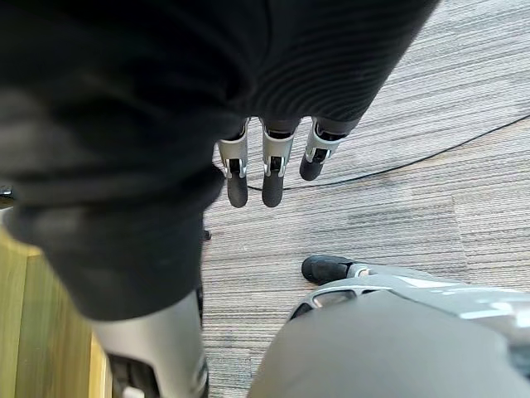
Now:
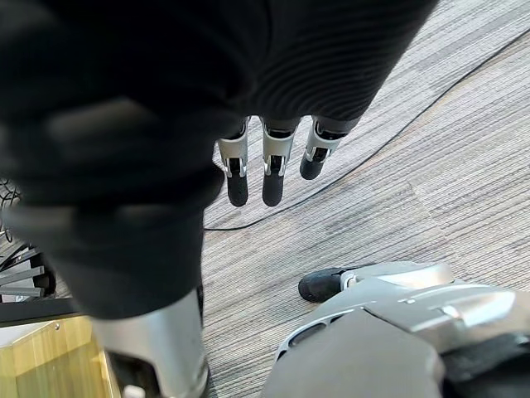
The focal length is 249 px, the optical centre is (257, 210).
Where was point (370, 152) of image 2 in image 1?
[424, 155]
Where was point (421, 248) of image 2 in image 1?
[438, 267]
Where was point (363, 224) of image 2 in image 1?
[389, 225]
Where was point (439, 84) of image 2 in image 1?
[526, 105]
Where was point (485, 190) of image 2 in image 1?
[528, 232]
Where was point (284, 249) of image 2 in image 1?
[300, 225]
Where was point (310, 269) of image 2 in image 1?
[319, 251]
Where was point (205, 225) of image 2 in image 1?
hidden
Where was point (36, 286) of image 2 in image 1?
hidden
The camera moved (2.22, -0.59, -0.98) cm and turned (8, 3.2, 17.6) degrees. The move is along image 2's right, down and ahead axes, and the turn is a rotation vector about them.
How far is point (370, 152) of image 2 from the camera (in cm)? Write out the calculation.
In image 1: (424, 155)
Lens distortion: small
Without the rotation = (424, 155) rotated by (-8, -3.2, -17.6) degrees = (382, 149)
Parallax in x = 382 - 370 = 12 px
Pixels from centre = 382 - 257 = 125 px
Depth = (focal length * move right - pixels from centre * move ahead) / parallax = (249 * 2.22 - 125 * (-0.98)) / 12 = (552.78 - (-122.5)) / 12 = 675.28 / 12 = 56.3 cm
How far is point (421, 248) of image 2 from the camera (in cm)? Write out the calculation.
In image 1: (438, 267)
Lens distortion: small
Without the rotation = (438, 267) rotated by (-8, -3.2, -17.6) degrees = (436, 246)
Parallax in x = 436 - 421 = 15 px
Pixels from centre = 436 - 257 = 179 px
Depth = (focal length * move right - pixels from centre * move ahead) / parallax = (249 * 2.22 - 179 * (-0.98)) / 15 = (552.78 - (-175.42)) / 15 = 728.2 / 15 = 48.5 cm
